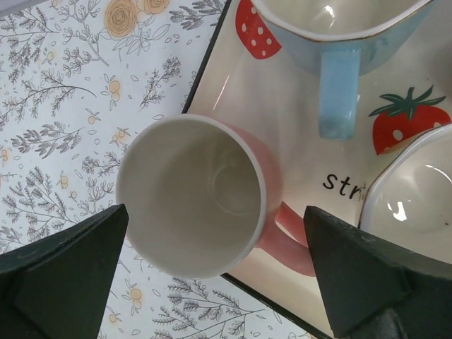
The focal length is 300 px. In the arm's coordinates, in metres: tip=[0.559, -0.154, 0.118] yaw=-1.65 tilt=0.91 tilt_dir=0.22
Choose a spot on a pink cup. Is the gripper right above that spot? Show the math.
Pink cup: at (207, 217)
Where the gripper would land: (258, 195)
Gap right in the picture ≈ -0.031 m
Gap up in the picture ≈ -0.014 m
Picture right, in the arm's axes = (cos(yaw), sin(yaw)) = (cos(-1.65), sin(-1.65)) = (-0.079, -0.997)
Picture up, in the arm's axes = (-sin(yaw), cos(yaw)) = (0.997, -0.079)
Move = gap right × picture right + gap up × picture up = -0.031 × (-0.079, -0.997) + (-0.014) × (0.997, -0.079) = (-0.012, 0.032) m
Goal = tip + move = (0.559, -0.154) + (-0.012, 0.032) = (0.547, -0.122) m
Distance to move = √((-0.012)² + 0.032²) = 0.034 m
Lined up (within 0.02 m)? 0.034 ≥ 0.02, so no
